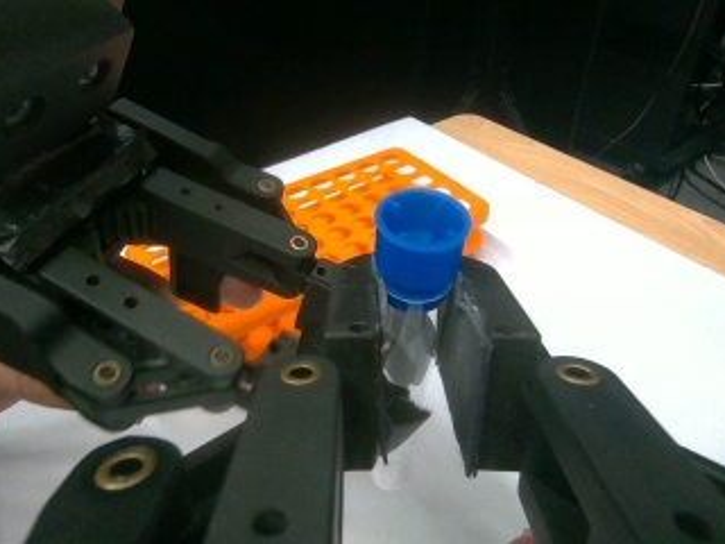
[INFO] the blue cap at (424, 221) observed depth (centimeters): 7.7
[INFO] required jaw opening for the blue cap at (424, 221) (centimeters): 1.2
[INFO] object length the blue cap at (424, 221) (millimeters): 18
